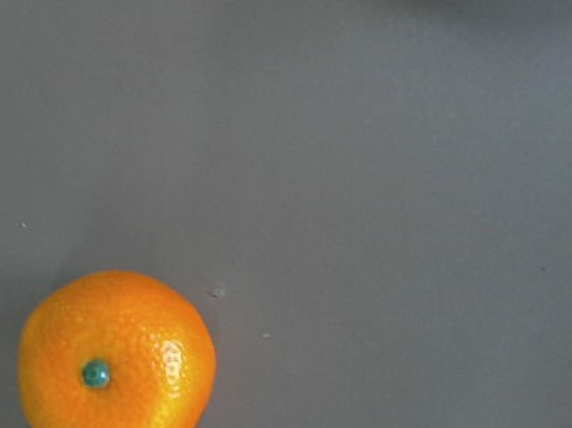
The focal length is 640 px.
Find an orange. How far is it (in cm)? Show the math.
Position in the image: (118, 351)
Opposite edges: (18, 370), (214, 370)
Size in pixels = 214 - 18 = 196 px
True size ≈ 7.0 cm
Depth = focal length × true size / size in pixels = 640 × 7.0 / 196 = 22.9 cm
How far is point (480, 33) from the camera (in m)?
0.249
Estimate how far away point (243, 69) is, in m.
0.264
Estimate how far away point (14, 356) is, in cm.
28.0
